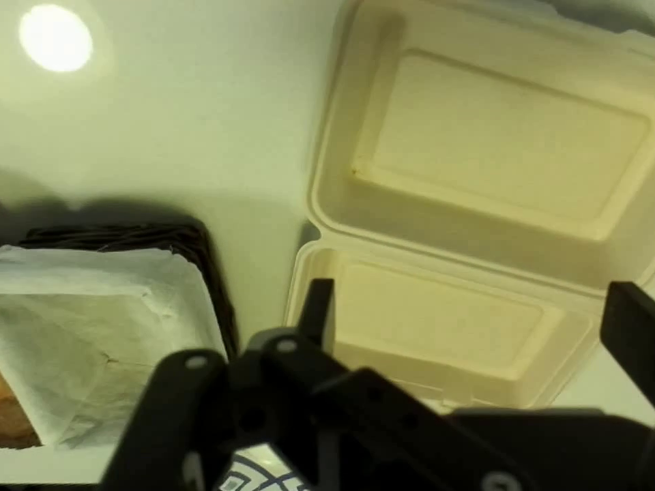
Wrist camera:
The range from the camera to pixel (153, 157) is 14.1 in.
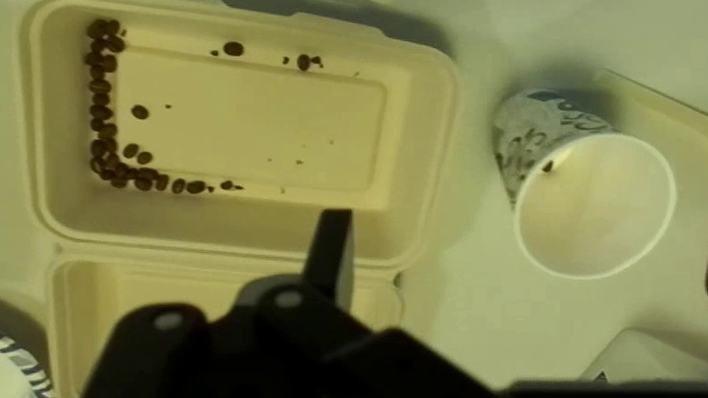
The range from the camera to pixel (147, 57) is 15.9 in.
